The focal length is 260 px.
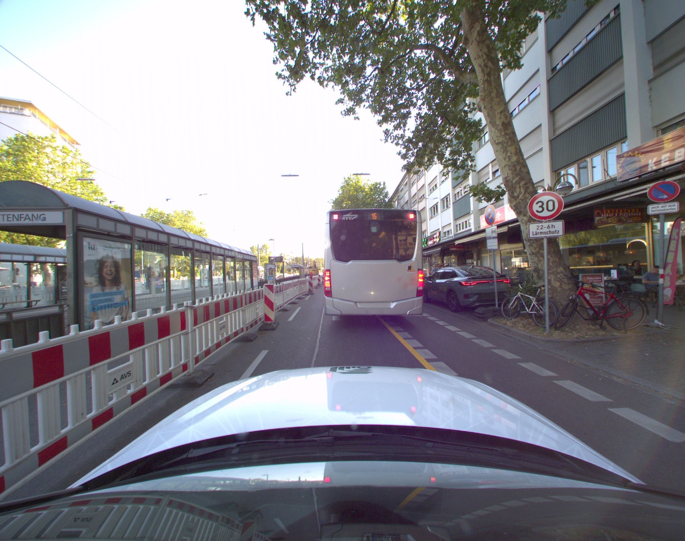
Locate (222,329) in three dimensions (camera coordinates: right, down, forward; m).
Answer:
(-2.30, 1.11, 4.73)

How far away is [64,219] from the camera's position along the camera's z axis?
4.57 meters

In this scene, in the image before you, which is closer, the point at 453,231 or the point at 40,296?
the point at 40,296

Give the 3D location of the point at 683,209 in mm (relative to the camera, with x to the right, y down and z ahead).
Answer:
(10061, -1745, 7676)

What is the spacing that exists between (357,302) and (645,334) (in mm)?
5698

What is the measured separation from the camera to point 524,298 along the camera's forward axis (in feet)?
21.6

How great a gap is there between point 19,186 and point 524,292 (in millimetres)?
10642

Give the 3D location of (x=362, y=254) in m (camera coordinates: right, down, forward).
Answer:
(0.38, -0.36, 6.42)

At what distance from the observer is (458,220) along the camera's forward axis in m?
22.1

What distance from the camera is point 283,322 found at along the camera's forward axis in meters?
7.49

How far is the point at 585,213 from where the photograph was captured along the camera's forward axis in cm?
1011

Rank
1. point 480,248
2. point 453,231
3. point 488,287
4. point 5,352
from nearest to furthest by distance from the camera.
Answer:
1. point 5,352
2. point 488,287
3. point 480,248
4. point 453,231

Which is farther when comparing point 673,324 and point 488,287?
point 488,287

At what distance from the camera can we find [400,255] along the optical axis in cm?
640

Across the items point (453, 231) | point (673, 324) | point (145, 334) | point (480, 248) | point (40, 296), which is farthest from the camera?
point (453, 231)

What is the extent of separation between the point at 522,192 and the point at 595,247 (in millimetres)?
15601

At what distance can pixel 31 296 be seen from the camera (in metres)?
12.9

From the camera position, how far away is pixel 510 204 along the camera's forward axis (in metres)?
6.05

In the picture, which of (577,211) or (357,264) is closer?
(357,264)

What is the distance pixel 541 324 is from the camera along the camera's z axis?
19.0ft

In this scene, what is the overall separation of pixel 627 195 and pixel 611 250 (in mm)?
12016

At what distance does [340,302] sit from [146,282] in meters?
4.12

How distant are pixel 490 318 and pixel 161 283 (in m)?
7.55
